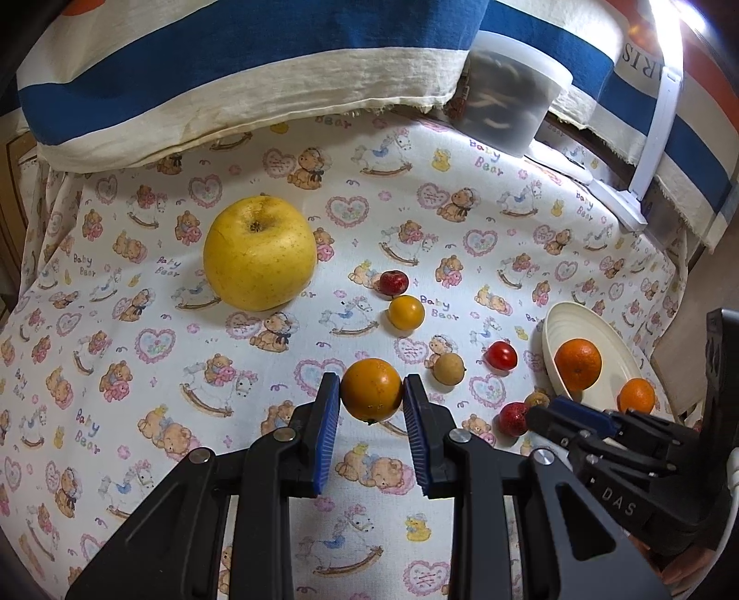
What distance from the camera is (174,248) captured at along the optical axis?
23.0cm

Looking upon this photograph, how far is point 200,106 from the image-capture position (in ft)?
0.405

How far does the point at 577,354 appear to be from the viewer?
0.198 m

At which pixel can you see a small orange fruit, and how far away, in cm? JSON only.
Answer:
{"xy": [372, 390], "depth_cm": 11.2}

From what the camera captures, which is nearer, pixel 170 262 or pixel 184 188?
pixel 184 188

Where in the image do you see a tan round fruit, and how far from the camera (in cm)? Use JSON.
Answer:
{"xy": [449, 368], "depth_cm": 19.4}

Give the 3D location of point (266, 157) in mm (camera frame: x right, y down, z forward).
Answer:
(-83, -122, 197)

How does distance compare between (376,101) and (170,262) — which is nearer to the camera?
(376,101)

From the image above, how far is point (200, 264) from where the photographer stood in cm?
23.2

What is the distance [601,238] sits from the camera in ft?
0.798

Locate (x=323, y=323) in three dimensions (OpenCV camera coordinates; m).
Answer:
(-0.035, 0.012, 0.220)

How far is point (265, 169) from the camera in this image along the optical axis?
0.669ft

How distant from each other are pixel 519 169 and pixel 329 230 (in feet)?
0.599

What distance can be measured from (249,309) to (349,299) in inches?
3.41

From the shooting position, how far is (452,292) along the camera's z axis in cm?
27.9

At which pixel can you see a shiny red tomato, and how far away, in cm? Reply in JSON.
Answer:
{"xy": [500, 355], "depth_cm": 21.6}

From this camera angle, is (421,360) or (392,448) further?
(421,360)

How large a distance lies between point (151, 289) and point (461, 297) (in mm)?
298

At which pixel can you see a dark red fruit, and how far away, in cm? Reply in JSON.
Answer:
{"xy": [394, 283], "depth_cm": 24.3}

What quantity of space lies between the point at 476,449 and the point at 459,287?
229 mm

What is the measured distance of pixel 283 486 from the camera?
63mm
